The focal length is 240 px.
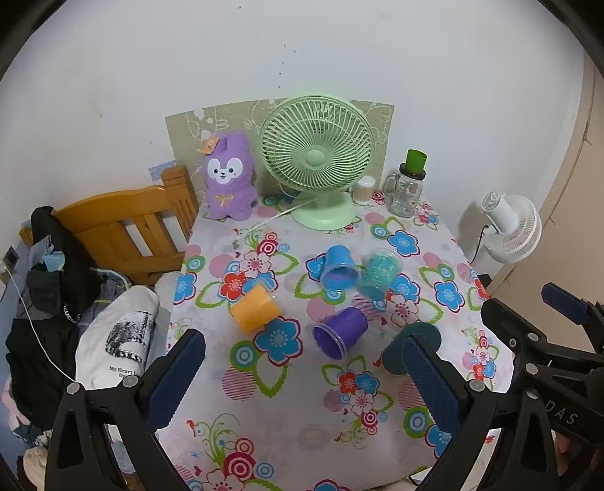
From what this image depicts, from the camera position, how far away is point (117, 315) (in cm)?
50.9

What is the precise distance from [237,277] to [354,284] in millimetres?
241

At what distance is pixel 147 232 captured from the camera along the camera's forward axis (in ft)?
2.199

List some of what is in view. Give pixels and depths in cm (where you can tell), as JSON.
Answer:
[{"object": "purple cup", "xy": [340, 331], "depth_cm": 32.9}, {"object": "purple plush rabbit", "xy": [228, 179], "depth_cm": 54.3}, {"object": "dark teal cup", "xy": [394, 355], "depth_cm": 30.9}, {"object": "cotton-swab tub", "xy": [365, 190], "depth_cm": 63.1}, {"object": "blue cup", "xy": [338, 266]}, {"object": "orange cup", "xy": [255, 308], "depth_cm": 37.0}]

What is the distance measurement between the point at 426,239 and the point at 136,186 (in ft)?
2.804

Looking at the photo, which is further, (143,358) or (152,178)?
(152,178)

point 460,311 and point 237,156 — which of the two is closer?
point 460,311

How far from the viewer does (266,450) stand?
25.1 centimetres

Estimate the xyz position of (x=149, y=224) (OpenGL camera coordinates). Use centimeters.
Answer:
(-48.9, 7.7, -64.7)

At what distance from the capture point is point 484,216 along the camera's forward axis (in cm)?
86.4

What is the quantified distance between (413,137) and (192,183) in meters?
0.665

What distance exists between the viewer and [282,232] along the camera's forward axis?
0.580 metres

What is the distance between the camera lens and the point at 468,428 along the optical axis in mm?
41

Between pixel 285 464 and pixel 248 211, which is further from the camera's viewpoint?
pixel 248 211

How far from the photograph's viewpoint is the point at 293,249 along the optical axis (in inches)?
21.26

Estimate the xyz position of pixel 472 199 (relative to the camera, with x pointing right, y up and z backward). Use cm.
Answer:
(70.6, 20.7, -78.6)

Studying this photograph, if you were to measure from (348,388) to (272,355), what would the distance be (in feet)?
0.457

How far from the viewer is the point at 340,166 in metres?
0.416
